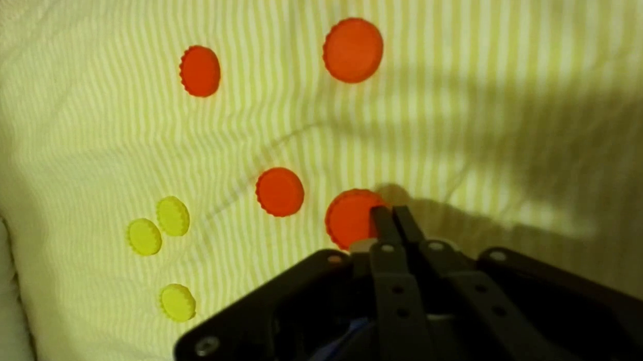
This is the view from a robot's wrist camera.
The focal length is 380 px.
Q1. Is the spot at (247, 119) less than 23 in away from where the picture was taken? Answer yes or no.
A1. yes

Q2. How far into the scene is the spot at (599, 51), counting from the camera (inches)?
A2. 6.2 in

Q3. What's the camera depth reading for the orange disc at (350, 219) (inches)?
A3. 6.7 in

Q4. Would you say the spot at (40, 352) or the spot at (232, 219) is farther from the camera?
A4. the spot at (40, 352)

